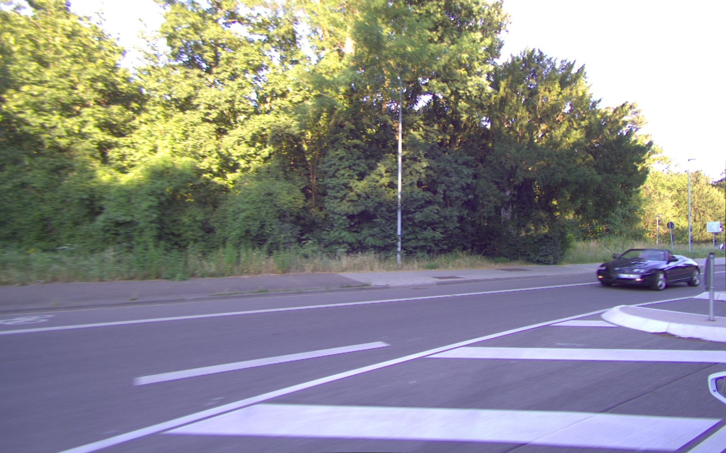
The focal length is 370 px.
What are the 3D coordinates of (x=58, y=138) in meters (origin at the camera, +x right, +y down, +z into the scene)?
(-13.00, -3.69, 15.72)

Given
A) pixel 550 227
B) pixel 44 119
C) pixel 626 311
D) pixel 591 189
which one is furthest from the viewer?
pixel 550 227

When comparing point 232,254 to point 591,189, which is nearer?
point 232,254

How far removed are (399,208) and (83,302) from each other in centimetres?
1237

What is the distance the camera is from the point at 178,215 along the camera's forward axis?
14.0 meters

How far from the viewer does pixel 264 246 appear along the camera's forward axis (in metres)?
15.0

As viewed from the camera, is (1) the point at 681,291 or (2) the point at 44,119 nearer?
(1) the point at 681,291

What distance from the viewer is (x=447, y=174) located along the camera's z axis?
62.5 ft

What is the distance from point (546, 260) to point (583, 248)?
8.84 metres

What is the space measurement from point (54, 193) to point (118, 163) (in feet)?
14.3

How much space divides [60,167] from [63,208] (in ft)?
4.80

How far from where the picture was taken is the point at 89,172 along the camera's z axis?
13705mm

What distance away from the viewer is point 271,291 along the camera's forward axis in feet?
33.4

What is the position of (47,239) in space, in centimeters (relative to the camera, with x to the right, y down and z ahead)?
(-1182, 35, 1382)

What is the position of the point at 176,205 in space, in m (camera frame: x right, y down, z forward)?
(-7.39, -0.90, 14.54)

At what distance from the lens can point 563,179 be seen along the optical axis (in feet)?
57.4

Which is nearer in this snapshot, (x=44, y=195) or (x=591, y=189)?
(x=44, y=195)

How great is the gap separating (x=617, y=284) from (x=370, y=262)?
889 centimetres

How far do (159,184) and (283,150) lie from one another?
28.1ft

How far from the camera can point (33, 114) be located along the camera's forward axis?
48.3ft

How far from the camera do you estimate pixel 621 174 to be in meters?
18.5

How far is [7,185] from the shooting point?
44.7 feet

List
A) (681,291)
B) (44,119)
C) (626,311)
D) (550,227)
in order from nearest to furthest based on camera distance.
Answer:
(626,311)
(681,291)
(44,119)
(550,227)
